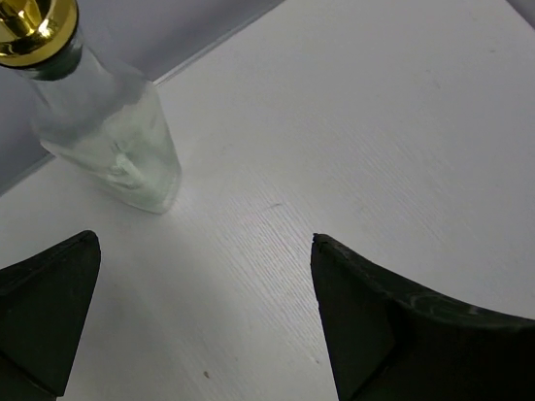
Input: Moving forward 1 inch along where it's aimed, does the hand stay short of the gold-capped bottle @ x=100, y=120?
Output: Yes.
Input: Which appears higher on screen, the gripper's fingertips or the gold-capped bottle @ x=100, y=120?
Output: The gold-capped bottle @ x=100, y=120 is higher in the 2D image.
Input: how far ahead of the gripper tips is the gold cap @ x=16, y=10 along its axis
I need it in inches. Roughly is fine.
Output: 1 inch.
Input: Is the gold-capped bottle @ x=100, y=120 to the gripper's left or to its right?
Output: Left.
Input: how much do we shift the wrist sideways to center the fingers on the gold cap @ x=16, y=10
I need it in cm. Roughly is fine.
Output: 5 centimeters left.
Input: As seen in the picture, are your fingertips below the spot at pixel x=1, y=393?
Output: No.
